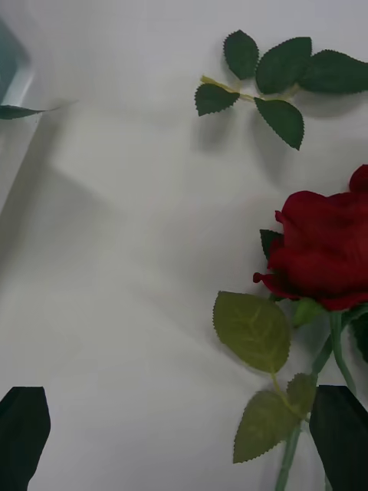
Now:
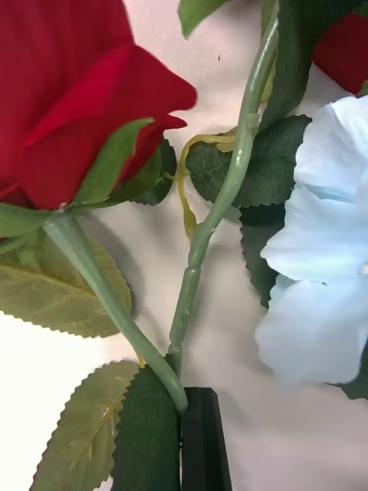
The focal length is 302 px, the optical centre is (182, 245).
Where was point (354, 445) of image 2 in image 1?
out of view
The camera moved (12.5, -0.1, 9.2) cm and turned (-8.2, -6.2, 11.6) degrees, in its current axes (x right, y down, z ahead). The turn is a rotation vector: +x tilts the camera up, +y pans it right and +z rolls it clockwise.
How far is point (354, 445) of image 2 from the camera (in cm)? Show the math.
In image 1: out of view, so can't triangulate
Depth ≈ 10.9 cm
